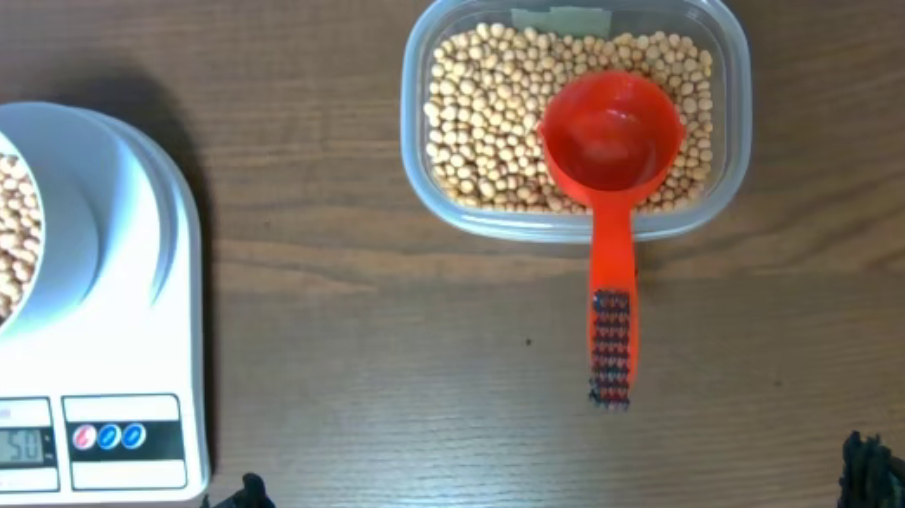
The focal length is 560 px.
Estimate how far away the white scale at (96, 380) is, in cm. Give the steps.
Actual size: about 21.5 cm
Opposite edges: (99, 115), (99, 501)
Apparent size = 501 - 115 = 386 px
Depth = focal length * actual size / apparent size = 560 * 21.5 / 386 = 31.2 cm
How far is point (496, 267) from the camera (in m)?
0.33
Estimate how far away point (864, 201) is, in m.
0.32
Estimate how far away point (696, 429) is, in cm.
32.3
